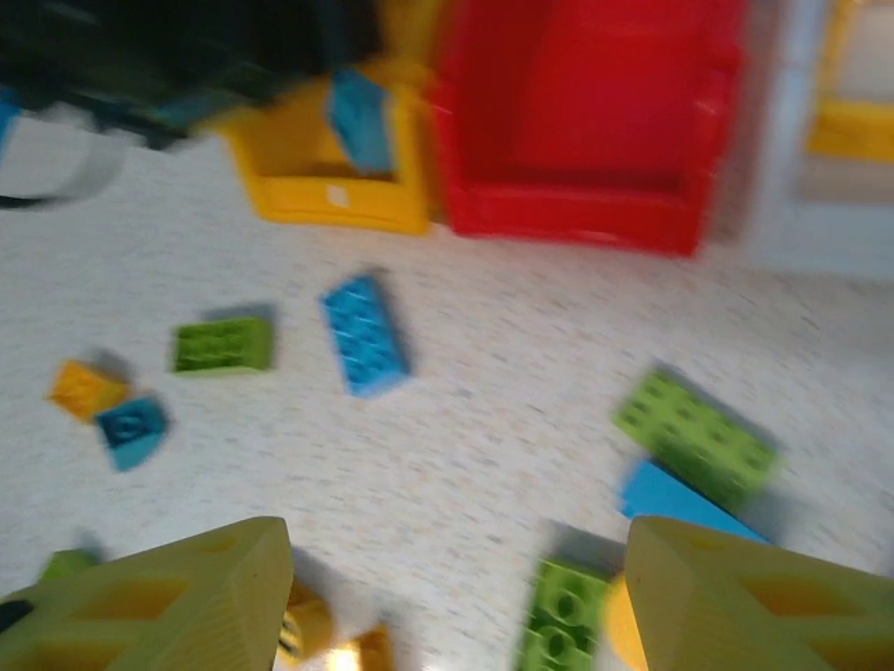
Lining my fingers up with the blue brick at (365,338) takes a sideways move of 0.048 meters left.
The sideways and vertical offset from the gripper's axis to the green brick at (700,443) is 0.106 meters right and 0.071 meters down.
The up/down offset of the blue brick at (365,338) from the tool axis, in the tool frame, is 0.058 meters down.
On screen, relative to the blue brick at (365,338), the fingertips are lower.
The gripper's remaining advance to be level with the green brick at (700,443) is 0.123 meters.
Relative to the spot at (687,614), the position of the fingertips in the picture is higher.
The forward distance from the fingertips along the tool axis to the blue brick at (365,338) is 0.198 meters.
